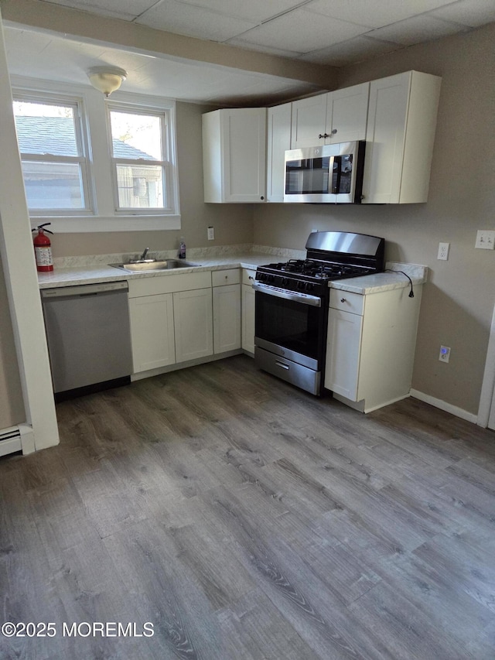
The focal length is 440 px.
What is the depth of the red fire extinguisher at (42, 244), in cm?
334.0
